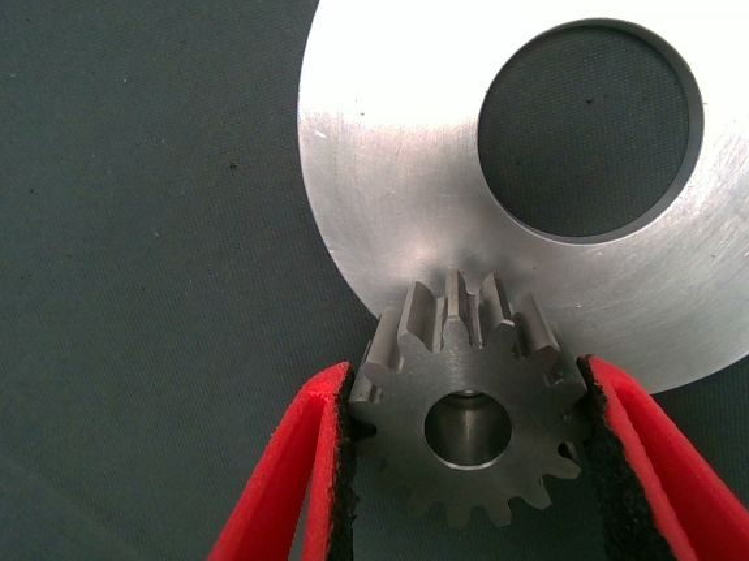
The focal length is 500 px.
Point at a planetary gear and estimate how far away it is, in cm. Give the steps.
Position in the image: (466, 415)
Edge pixels: (389, 310), (542, 482)
Size in pixels = sqrt((542 - 389)^2 + (482 - 310)^2) = 230 px
Physical size ≈ 4.3 cm
Depth = focal length * physical size / size in pixels = 500 * 4.3 / 230 = 9.3 cm
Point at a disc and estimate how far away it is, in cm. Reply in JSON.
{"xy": [390, 197], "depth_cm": 12.2}
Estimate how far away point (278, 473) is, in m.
0.070
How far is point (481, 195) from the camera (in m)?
0.120
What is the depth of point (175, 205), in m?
0.136
